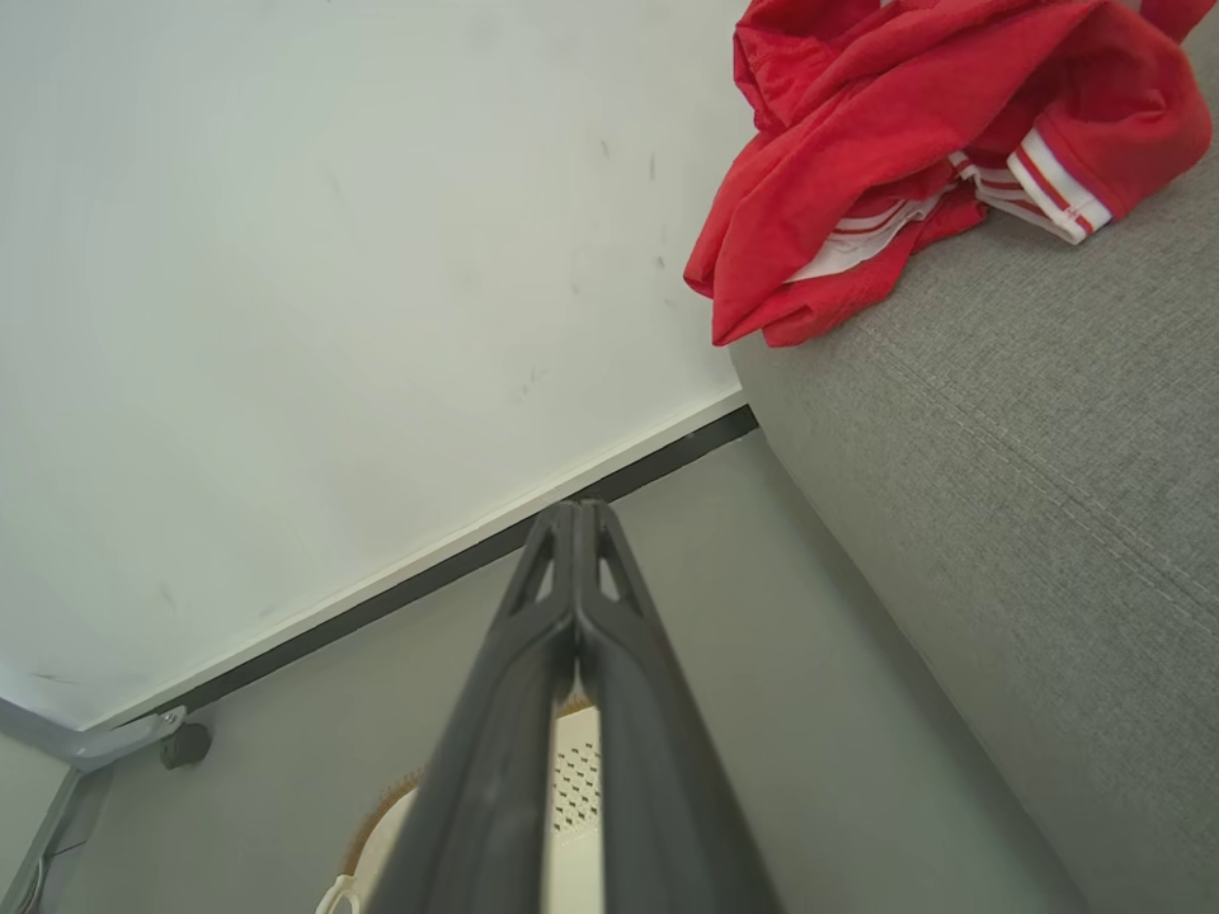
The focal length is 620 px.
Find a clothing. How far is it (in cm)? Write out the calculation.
Location: (905, 141)
Edges: (726, 173), (1184, 173)
Apparent size = 1184 - 726 = 458 px
Real size ≈ 19.9 cm
Distance = focal length × real size / apparent size = 620 × 19.9 / 458 = 26.9 cm
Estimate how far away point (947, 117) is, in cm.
24.4
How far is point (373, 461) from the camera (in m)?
0.736
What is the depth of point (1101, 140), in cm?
22.0
